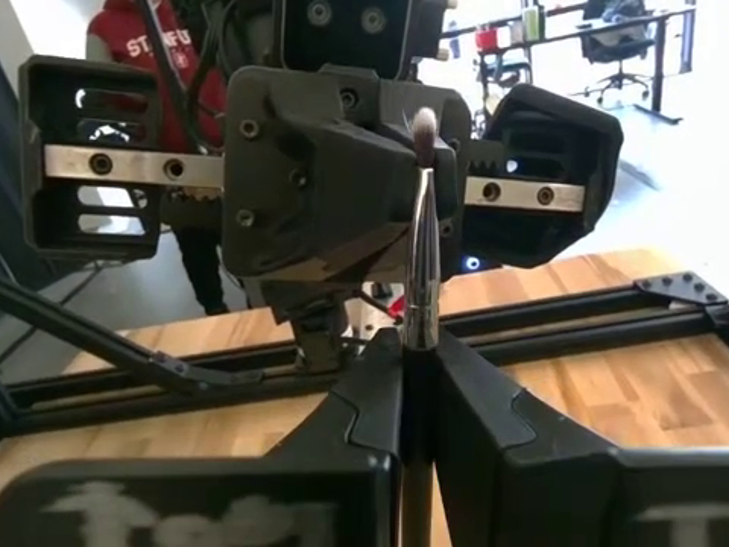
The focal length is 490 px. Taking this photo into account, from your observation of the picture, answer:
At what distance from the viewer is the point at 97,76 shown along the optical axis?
0.140 metres

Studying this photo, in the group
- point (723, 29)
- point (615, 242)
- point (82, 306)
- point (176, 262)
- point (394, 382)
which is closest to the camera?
point (394, 382)

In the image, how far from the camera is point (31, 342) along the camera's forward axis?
2644mm

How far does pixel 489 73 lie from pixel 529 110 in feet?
12.460

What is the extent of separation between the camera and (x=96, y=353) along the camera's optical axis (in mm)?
467

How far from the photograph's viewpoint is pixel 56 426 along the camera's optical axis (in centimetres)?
51.6

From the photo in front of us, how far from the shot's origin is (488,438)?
0.064m

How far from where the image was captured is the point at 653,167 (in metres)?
2.876

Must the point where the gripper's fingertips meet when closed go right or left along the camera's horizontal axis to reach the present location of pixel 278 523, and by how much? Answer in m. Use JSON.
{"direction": "left", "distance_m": 0.019}

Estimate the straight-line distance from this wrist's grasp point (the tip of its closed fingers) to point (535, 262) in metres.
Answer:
0.093

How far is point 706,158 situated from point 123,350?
10.942 feet

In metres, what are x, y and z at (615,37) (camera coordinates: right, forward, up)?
(1.829, 3.506, 1.716)

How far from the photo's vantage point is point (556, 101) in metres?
0.164

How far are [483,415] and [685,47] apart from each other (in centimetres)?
466.3

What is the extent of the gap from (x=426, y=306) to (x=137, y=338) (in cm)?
64.6

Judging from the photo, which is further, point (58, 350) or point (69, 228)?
point (58, 350)

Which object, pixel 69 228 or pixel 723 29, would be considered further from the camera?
pixel 723 29

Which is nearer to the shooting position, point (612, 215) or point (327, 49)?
point (327, 49)

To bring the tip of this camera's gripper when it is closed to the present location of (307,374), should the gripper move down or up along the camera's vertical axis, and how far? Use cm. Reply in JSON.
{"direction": "down", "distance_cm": 8.1}

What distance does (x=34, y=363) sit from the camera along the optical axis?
243.2cm

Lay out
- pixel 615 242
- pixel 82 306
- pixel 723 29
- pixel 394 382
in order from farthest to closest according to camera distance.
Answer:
pixel 723 29 > pixel 82 306 > pixel 615 242 > pixel 394 382

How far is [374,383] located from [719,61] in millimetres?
4734

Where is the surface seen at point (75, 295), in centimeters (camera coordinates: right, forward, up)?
(-173.1, 297.4, -13.2)

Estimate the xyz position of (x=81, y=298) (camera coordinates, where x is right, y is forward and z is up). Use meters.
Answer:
(-1.652, 2.900, -0.146)

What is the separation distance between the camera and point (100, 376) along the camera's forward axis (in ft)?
1.824

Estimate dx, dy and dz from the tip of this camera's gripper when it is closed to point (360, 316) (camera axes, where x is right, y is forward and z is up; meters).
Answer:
(-0.016, 0.389, -0.026)
